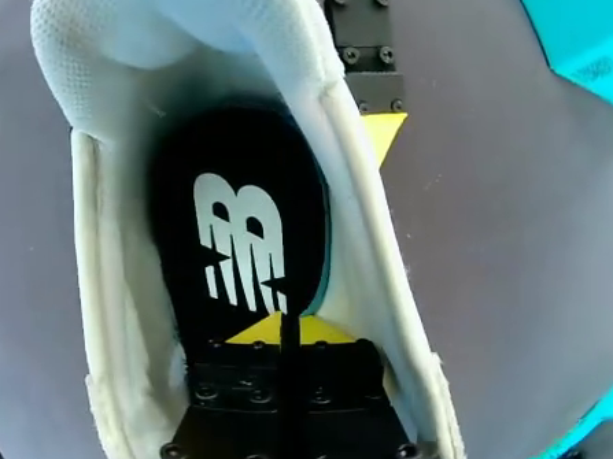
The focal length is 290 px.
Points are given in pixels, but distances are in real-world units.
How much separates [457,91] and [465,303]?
128mm

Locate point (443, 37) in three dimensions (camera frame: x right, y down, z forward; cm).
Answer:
(9.3, -12.4, 14.3)

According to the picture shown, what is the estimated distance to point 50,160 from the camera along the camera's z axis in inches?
4.86

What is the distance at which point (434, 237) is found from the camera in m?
0.146

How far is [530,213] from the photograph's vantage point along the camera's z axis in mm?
153

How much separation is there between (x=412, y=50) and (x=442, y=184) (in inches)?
3.29

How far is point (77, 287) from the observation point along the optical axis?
0.128 m

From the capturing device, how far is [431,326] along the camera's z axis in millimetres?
147

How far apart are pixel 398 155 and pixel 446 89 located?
57mm

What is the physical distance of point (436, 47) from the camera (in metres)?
0.143

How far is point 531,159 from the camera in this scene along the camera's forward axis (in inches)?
5.98

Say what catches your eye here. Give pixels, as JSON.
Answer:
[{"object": "insole", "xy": [237, 228]}]

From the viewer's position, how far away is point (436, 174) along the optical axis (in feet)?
0.475

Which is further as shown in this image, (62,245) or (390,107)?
(62,245)

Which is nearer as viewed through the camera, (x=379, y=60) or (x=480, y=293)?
(x=379, y=60)

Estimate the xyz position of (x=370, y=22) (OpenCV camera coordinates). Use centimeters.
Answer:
(2.1, -6.3, 7.1)

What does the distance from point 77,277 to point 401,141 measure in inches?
7.84

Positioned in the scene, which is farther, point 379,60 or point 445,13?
point 445,13
